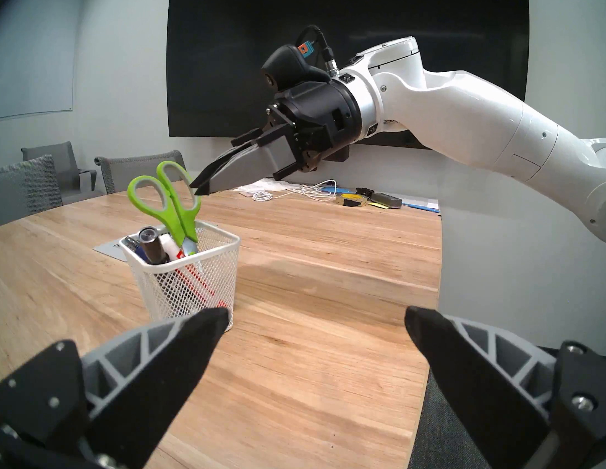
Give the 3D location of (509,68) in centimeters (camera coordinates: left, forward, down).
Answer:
(-68.8, 74.6, -56.6)

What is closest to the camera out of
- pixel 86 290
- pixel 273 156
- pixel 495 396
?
pixel 495 396

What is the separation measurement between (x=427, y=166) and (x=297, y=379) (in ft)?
3.60

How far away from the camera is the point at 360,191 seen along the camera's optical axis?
102.1 cm

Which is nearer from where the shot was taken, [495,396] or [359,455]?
[495,396]

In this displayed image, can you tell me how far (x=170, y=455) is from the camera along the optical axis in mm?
167

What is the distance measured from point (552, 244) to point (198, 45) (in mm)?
1868

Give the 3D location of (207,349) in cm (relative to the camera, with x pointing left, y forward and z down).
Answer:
(3.1, 8.5, 3.7)

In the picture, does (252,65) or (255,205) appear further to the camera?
(252,65)

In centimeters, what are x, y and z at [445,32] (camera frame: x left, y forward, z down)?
(-48.6, 80.2, -70.7)

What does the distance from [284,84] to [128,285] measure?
352 mm

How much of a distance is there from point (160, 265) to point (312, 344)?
0.574 ft

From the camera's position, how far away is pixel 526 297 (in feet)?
3.52

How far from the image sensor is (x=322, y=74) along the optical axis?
0.835ft

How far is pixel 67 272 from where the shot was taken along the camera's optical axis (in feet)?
1.32

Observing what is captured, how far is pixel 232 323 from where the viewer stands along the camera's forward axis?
317mm

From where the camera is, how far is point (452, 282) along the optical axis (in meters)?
1.20

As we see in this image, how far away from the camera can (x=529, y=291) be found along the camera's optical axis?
3.477ft

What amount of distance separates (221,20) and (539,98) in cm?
139.2

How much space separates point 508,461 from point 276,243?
525 millimetres

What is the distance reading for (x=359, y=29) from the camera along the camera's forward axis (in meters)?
0.93

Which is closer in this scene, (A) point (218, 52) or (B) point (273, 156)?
(B) point (273, 156)

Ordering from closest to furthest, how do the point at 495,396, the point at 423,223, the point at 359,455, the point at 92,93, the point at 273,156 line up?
1. the point at 495,396
2. the point at 359,455
3. the point at 273,156
4. the point at 423,223
5. the point at 92,93
